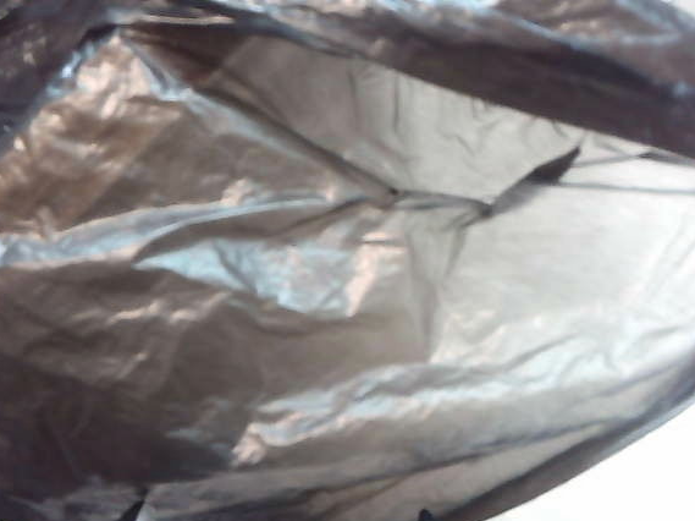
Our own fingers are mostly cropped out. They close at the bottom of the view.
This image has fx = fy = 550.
the bag seen at x=303, y=270 position wrt fingertips = 0.4 centimetres right, then 4.1 centimetres up, then 1.0 centimetres forward
